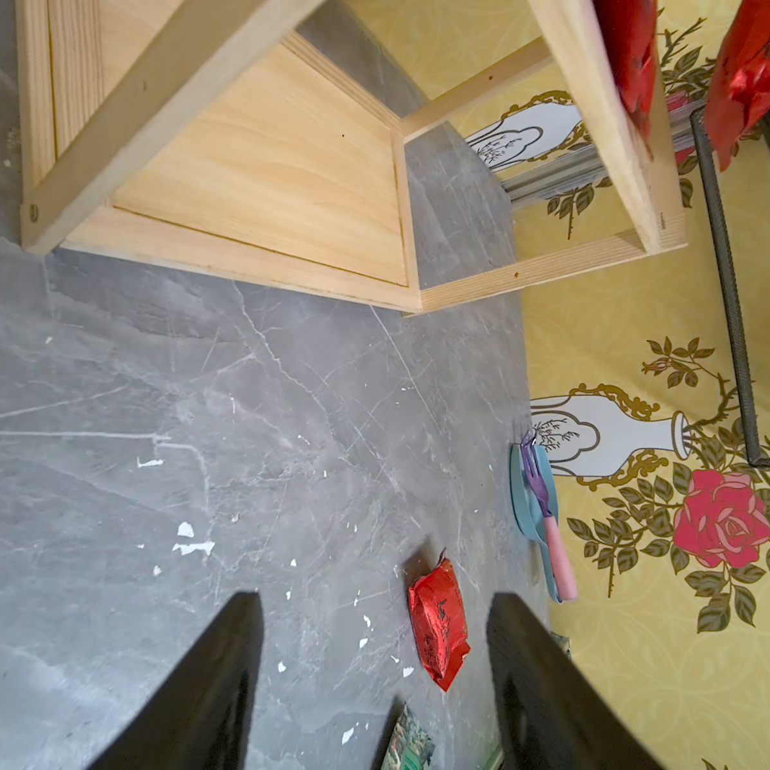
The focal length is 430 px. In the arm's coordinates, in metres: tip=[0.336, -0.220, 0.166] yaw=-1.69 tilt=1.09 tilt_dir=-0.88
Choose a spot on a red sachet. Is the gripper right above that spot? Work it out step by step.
Red sachet: at (436, 602)
Spot straight below the gripper: (80, 548)
Offset right in the picture ~ 0.271 m
Offset up in the picture ~ -0.070 m
Picture right, in the arm's axes = (cos(yaw), sin(yaw)) = (cos(-1.69), sin(-1.69)) = (-0.119, -0.993)
Picture up, in the arm's axes = (-sin(yaw), cos(yaw)) = (0.993, -0.119)
Move = offset right * picture right + offset up * picture up = 0.271 * (-0.119, -0.993) + (-0.070) * (0.993, -0.119) = (-0.102, -0.261) m
Target = tip + move = (0.336, -0.220) + (-0.102, -0.261) = (0.234, -0.481) m
Length of the move = sqrt((-0.102)**2 + (-0.261)**2) = 0.280 m
Lined up (within 0.02 m)? 0.280 >= 0.02, so no
